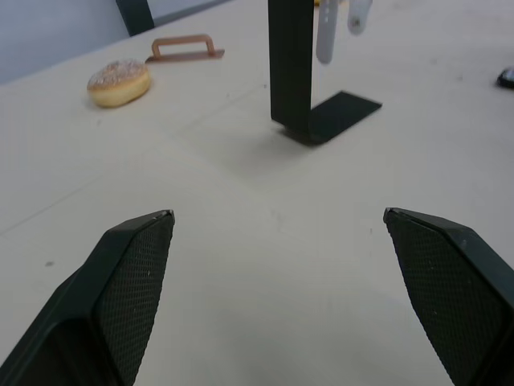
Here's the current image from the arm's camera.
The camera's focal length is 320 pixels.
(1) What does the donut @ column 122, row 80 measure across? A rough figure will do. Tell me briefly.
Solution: Somewhere near 9 cm.
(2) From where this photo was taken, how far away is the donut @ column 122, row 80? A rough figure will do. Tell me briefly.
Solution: It's roughly 41 cm from the lens.
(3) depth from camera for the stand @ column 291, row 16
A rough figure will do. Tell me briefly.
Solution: Its depth is about 23 cm.
